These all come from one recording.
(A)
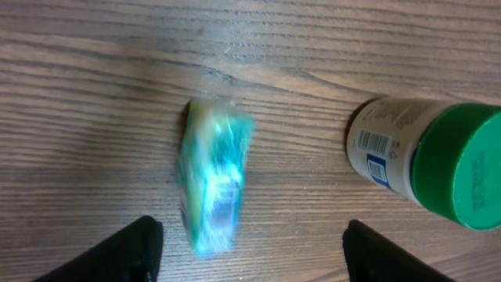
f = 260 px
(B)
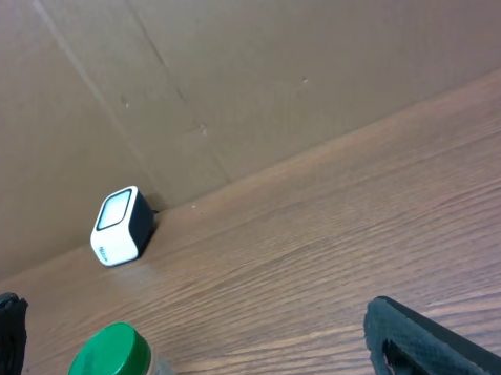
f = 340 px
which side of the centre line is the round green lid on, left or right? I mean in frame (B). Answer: Left.
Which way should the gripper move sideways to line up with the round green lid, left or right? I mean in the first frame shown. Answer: Right.
